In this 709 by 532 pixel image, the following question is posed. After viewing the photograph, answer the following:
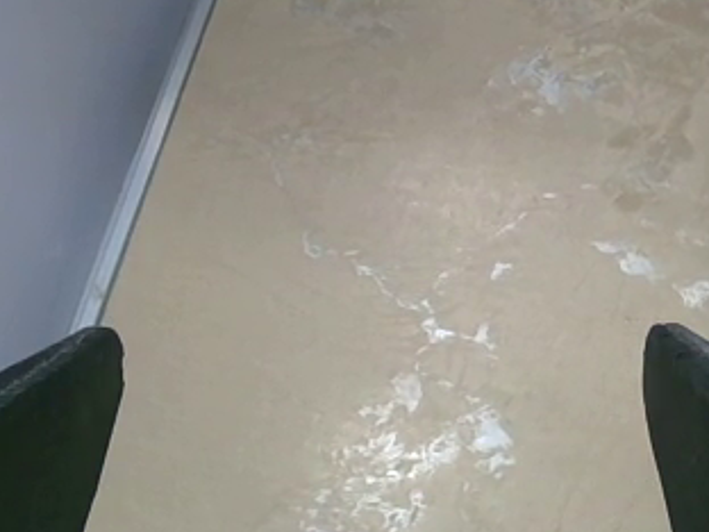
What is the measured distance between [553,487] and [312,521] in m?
0.12

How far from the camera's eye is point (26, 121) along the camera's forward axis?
48.8 centimetres

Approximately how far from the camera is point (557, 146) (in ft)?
1.63

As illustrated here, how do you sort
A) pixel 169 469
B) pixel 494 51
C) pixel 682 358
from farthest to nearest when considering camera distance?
pixel 494 51
pixel 169 469
pixel 682 358

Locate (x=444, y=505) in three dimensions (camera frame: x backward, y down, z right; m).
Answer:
(-0.458, 0.121, 0.046)

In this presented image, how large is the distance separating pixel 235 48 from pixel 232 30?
0.045 ft

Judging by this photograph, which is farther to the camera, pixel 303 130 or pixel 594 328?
pixel 303 130

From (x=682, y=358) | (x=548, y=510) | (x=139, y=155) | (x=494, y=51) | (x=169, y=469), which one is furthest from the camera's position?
(x=139, y=155)

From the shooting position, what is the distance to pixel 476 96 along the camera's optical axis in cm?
51.6

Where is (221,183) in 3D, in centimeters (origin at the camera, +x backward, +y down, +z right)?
(-53.2, -5.0, -7.8)

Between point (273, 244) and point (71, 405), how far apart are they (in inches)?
15.04

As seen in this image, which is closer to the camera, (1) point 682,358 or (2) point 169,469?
(1) point 682,358

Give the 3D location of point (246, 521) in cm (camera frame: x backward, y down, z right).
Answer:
(-47.4, 13.1, -5.5)

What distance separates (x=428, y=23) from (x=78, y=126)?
0.713 feet

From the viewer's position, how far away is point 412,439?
1.539ft

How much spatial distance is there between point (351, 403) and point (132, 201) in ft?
0.63

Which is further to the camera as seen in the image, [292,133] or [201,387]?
[292,133]

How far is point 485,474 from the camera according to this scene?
45.8cm

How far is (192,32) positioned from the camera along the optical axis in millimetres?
579

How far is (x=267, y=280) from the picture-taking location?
1.669 ft

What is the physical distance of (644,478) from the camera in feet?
1.45

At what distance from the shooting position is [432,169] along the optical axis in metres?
0.51

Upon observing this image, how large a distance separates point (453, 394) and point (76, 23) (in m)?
0.29
